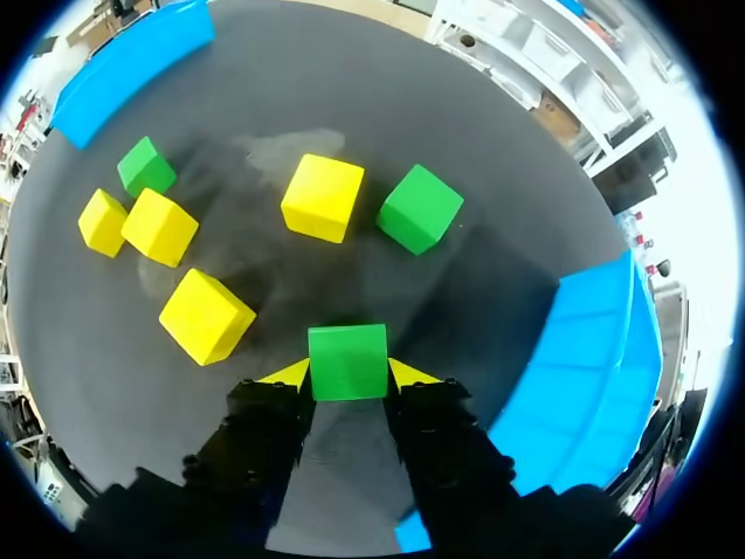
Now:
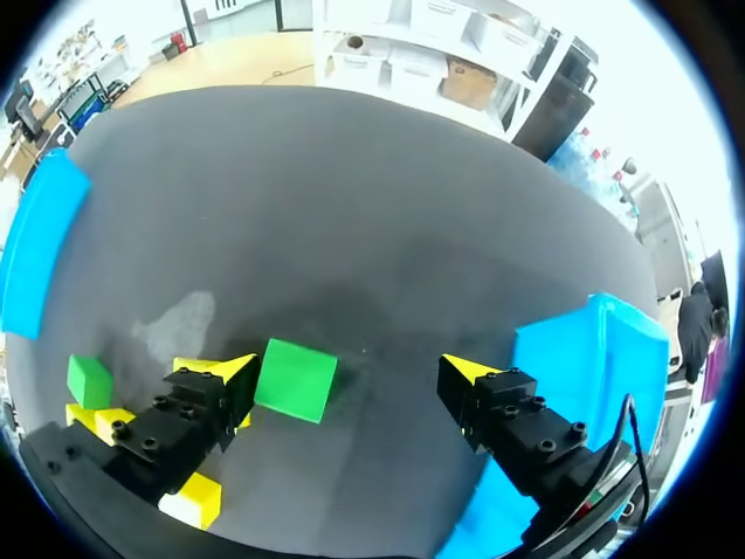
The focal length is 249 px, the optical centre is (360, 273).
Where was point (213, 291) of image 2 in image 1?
[343, 133]
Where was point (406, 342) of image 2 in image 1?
[490, 236]
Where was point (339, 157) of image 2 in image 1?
[467, 105]
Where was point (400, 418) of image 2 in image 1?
[471, 294]
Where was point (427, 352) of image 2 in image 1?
[502, 252]
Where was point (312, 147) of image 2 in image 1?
[448, 90]
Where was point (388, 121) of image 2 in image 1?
[503, 103]
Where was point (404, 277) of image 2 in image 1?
[497, 195]
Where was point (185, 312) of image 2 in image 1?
[309, 139]
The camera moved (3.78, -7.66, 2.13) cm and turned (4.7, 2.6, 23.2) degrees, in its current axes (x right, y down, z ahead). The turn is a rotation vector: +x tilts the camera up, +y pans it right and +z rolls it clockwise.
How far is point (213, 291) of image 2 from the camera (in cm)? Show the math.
Same point in image 1: (343, 133)
Lens distortion: too large to triangulate
Depth by eye ≈ 12.5 cm
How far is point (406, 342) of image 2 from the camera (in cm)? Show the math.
Same point in image 1: (490, 236)
Lens distortion: too large to triangulate
Depth by eye ≈ 12.4 cm
